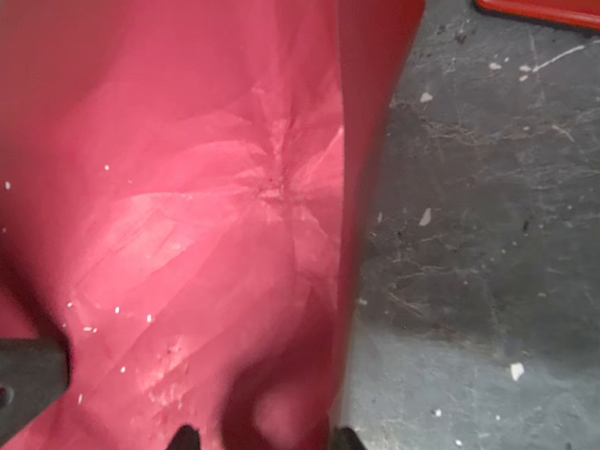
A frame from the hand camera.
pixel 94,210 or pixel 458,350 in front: pixel 94,210
